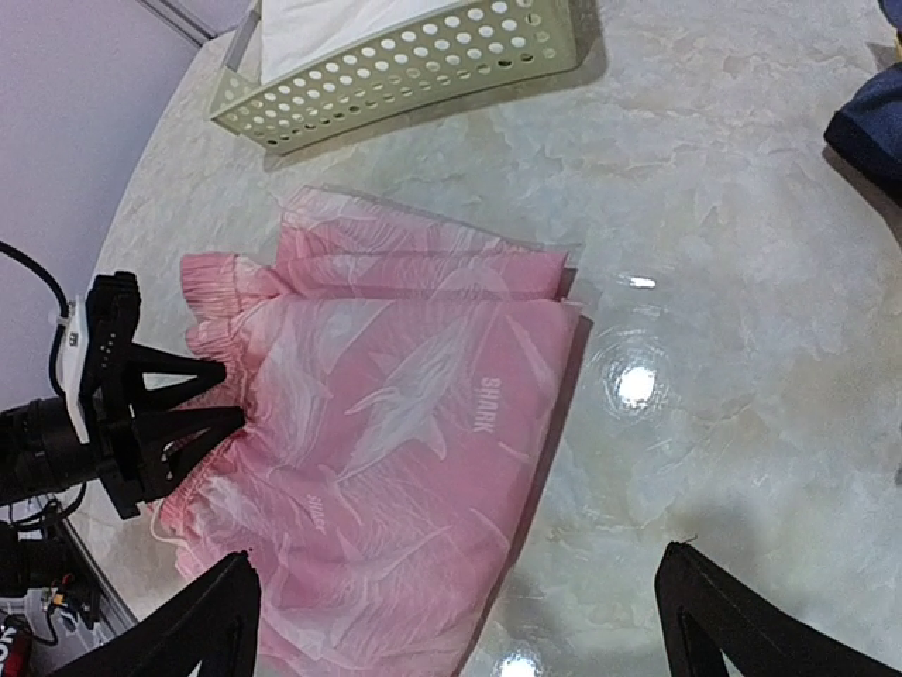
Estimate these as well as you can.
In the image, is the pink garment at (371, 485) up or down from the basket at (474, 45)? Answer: down
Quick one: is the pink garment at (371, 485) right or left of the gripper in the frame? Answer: left
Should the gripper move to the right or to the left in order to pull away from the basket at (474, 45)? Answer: left
